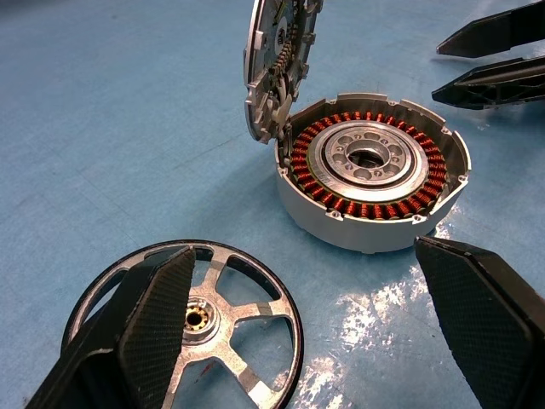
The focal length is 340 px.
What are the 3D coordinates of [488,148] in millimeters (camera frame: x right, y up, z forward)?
(136, 36, 209)

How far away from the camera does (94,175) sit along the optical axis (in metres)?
0.201

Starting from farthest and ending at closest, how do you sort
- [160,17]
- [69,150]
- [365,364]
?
[160,17], [69,150], [365,364]

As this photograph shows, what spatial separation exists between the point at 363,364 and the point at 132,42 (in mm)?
310

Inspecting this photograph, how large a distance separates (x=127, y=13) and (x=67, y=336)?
329mm

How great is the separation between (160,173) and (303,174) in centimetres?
9.1

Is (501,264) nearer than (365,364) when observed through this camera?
Yes

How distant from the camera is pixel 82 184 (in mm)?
197

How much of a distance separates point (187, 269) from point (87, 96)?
0.710ft

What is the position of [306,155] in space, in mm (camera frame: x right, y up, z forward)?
(17, 26, 171)

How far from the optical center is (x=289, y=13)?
139 mm

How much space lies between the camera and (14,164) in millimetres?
207

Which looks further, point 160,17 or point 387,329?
point 160,17

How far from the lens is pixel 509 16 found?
245 millimetres

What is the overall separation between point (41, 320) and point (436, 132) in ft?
0.691

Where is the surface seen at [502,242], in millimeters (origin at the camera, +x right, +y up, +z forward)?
(117, -18, 168)

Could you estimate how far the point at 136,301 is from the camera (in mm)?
69

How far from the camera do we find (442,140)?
172 millimetres

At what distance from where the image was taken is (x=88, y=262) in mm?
165

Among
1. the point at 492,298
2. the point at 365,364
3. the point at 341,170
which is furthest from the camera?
the point at 341,170

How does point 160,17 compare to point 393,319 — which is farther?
point 160,17

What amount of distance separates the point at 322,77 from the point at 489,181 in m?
0.136

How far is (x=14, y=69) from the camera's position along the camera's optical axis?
0.274 m
